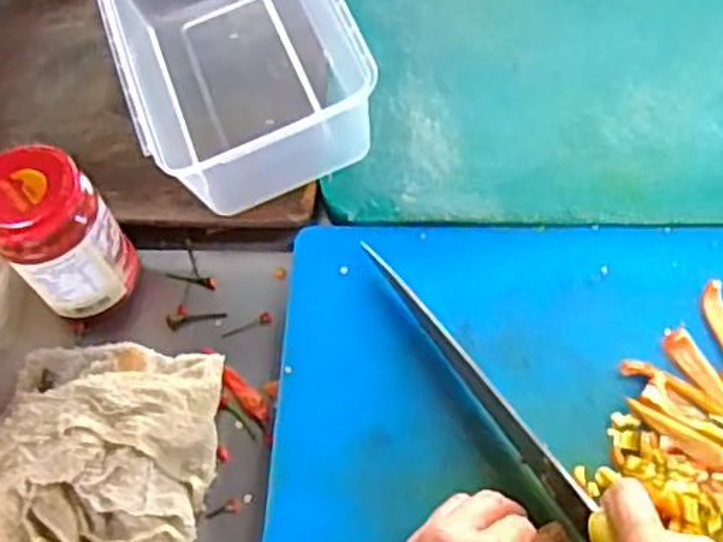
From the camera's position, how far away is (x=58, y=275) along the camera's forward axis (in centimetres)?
52.7

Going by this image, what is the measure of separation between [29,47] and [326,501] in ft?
1.505

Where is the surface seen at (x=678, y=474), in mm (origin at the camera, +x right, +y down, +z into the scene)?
(183, 117, 478)

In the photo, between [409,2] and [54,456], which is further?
[409,2]

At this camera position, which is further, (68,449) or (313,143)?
(313,143)

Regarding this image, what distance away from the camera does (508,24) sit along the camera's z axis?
65.8 centimetres

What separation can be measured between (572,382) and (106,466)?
286mm

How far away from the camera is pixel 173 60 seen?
686mm

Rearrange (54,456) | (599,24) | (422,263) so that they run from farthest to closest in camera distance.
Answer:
(599,24)
(422,263)
(54,456)

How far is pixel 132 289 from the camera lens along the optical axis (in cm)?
60.0

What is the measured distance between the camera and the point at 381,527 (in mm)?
487

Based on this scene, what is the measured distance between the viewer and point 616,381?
51.5 centimetres

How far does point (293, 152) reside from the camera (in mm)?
605

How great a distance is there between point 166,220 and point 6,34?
0.246 m

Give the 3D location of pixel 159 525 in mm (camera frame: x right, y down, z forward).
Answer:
(-120, 151, 502)

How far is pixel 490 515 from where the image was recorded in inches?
16.99

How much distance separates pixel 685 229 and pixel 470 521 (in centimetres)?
26.7

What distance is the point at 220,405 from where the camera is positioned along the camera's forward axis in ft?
1.793

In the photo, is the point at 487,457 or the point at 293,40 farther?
the point at 293,40

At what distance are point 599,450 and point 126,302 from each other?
338 millimetres

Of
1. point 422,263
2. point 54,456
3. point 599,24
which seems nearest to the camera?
point 54,456

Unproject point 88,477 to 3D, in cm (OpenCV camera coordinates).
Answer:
(-16.0, 12.1, 49.8)

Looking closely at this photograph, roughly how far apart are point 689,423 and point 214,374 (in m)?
0.295
